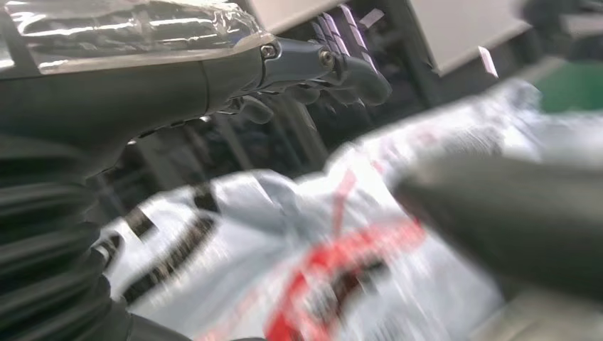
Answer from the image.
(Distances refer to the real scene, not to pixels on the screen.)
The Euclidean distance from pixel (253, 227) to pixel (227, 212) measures 1 inch.
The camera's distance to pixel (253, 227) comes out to 12 inches.
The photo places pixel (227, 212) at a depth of 12 inches.
